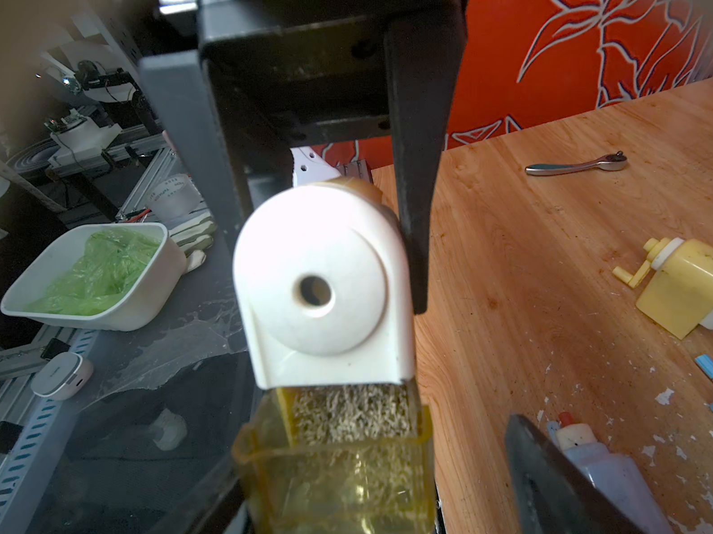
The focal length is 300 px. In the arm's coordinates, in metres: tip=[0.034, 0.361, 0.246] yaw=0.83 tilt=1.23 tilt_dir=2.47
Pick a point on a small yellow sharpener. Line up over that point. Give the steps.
Small yellow sharpener: pixel (702, 288)
Going straight down, the gripper lands at: (391, 434)
Gap right in the picture: about 0.260 m
Gap up in the picture: about 0.148 m
Picture right, in the arm's axes = (cos(yaw), sin(yaw)) = (cos(0.83), sin(0.83)) = (0.675, 0.738)
Picture up, in the arm's axes = (-sin(yaw), cos(yaw)) = (-0.738, 0.675)
Move = gap right * picture right + gap up * picture up = 0.260 * (0.675, 0.738) + 0.148 * (-0.738, 0.675) = (0.066, 0.292) m
Target = tip + move = (0.034, 0.361) + (0.066, 0.292) = (0.100, 0.653) m
Distance to move = sqrt(0.066^2 + 0.292^2) = 0.299 m
Already lined up (within 0.02 m)? 0.299 >= 0.02, so no
